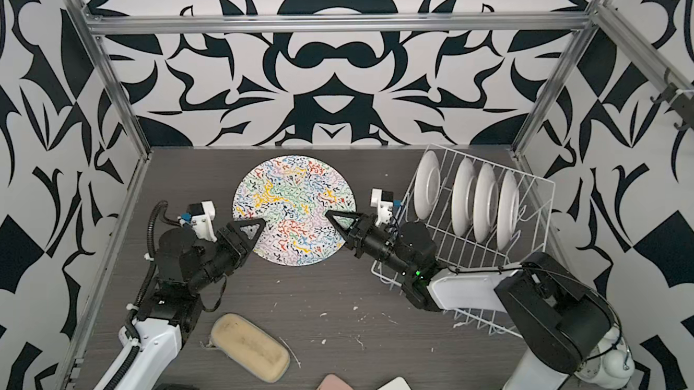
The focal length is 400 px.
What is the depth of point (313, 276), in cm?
96.7
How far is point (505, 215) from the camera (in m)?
0.922
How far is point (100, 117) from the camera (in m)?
1.055
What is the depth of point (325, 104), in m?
1.184
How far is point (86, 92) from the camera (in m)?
0.962
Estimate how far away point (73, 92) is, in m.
0.945
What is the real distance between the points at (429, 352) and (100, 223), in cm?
86.9
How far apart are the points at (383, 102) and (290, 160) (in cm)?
43.4
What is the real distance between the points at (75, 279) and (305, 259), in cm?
57.9
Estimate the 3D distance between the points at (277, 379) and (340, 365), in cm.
13.5
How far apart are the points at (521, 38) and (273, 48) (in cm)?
63.6
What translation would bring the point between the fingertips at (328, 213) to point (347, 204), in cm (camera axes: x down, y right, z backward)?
-1.8, 4.0, -1.0
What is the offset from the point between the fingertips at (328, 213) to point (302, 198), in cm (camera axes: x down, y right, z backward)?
-3.2, -5.4, -1.3
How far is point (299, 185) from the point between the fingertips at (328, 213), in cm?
9.0
